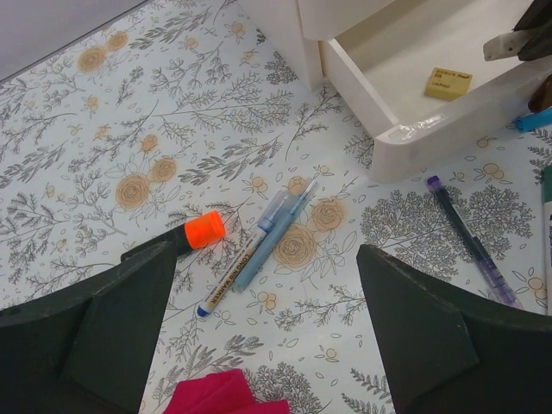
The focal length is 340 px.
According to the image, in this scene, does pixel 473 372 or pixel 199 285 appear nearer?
pixel 473 372

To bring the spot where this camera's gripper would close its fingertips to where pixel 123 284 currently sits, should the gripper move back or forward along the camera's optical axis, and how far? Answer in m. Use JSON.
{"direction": "back", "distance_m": 0.051}

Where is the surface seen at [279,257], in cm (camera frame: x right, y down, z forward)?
(0.9, 4.2, 30.1)

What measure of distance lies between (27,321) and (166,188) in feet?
0.96

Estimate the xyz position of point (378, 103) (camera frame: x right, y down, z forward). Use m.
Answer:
(0.077, -0.076, 0.238)

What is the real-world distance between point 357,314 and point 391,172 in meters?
0.12

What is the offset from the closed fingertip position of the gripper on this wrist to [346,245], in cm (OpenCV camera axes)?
(6.7, 1.2, 14.1)

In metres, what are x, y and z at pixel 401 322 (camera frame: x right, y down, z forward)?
(0.040, 0.034, 0.102)

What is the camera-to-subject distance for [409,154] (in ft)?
0.81

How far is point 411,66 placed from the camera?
0.32 m

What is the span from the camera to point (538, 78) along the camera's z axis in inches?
8.83

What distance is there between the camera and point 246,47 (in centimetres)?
37.5

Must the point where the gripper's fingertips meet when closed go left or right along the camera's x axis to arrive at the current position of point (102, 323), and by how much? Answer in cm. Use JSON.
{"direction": "left", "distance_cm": 4.2}

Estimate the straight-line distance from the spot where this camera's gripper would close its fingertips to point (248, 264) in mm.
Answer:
150

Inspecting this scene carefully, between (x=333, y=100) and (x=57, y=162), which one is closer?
(x=333, y=100)

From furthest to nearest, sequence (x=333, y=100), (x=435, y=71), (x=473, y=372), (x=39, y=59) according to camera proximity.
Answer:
1. (x=39, y=59)
2. (x=333, y=100)
3. (x=435, y=71)
4. (x=473, y=372)

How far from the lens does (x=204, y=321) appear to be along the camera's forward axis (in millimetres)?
300

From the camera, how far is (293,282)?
0.29 m

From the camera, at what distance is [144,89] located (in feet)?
1.28

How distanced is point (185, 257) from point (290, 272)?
10.2 cm

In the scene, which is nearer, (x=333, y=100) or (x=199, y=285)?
(x=199, y=285)

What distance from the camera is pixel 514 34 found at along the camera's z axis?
0.673ft

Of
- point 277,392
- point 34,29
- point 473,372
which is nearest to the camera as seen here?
point 473,372

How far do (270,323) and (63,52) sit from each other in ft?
1.44

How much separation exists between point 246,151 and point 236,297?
0.14m

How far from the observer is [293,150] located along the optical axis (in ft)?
1.07

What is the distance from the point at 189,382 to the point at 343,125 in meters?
0.27
